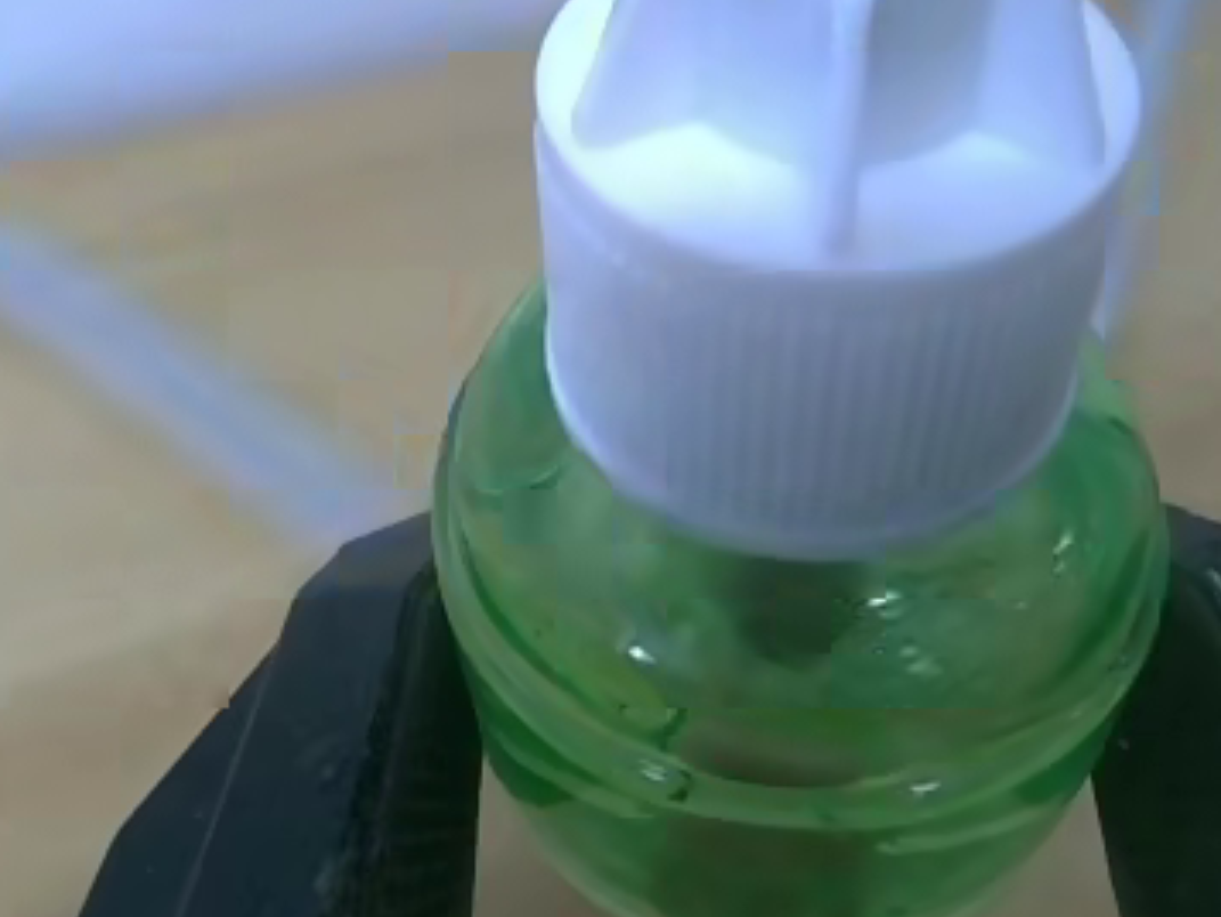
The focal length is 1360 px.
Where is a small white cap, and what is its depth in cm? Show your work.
Pixel: (877, 176)
Opposite edges: (538, 85), (1133, 85)
Span in pixels = 1133 - 538 = 595 px
Real span: about 2.6 cm
Distance from the camera = focal length * real span / span in pixels = 1360 * 2.6 / 595 = 5.9 cm
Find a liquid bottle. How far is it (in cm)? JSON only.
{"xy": [798, 538], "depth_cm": 6.2}
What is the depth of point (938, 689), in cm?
6.8
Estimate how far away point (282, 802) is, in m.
0.063
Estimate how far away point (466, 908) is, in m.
0.076
